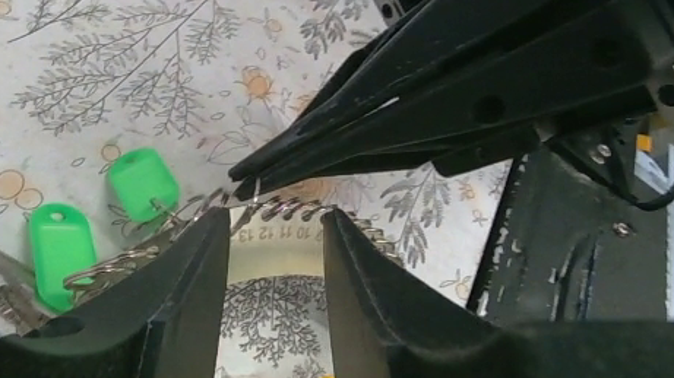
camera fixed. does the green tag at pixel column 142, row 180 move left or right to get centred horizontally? Right.
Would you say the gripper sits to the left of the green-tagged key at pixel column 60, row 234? No.
